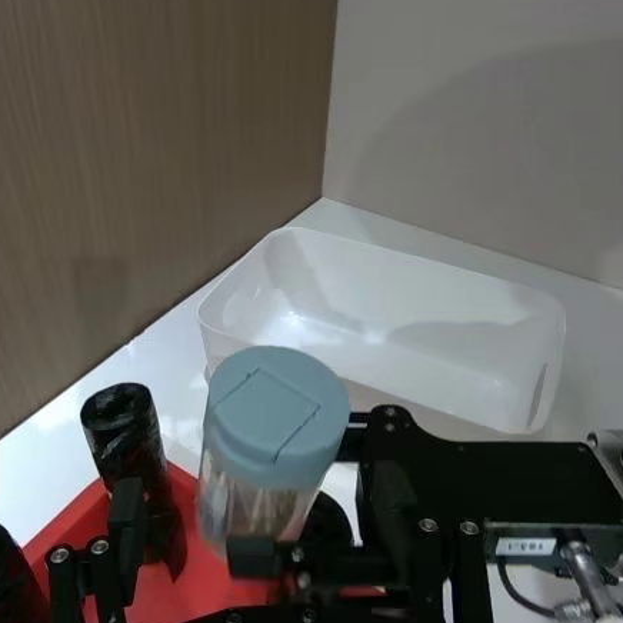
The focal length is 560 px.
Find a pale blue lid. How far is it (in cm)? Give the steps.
Pixel: (277, 407)
Opposite edges: (257, 486), (291, 350)
Size in the image = sqrt((291 - 257)^2 + (486 - 350)^2) = 140 px
Actual size ≈ 5.1 cm
Depth = focal length * actual size / size in the image = 560 * 5.1 / 140 = 20.4 cm
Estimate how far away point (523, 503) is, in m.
0.21
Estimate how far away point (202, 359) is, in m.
0.64
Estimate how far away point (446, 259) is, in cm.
78.9
